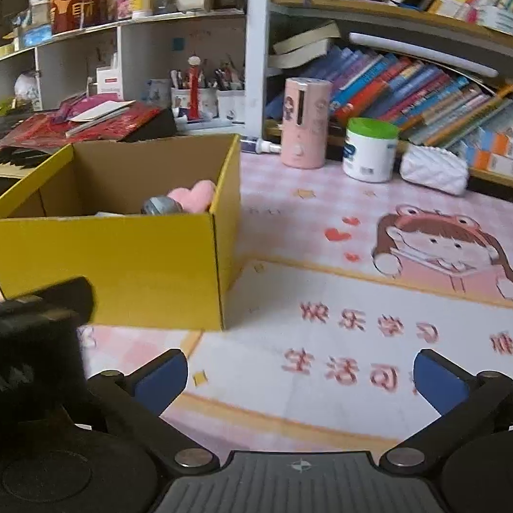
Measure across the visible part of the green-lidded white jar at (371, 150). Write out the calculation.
Physical size ≈ 9.0 cm
Opposite edges: (344, 146), (395, 155)
Size in pixels = √((395 - 344)² + (155 - 146)²) = 52 px
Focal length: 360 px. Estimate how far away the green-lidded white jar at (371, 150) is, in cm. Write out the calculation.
Distance from the camera = focal length · physical size / size in pixels = 360 · 9.0 / 52 = 62.3 cm
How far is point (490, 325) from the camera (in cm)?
34.5
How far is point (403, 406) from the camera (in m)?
0.265
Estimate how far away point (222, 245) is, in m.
0.304
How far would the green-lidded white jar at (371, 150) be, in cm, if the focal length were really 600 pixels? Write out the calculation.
Distance from the camera = focal length · physical size / size in pixels = 600 · 9.0 / 52 = 103.8 cm
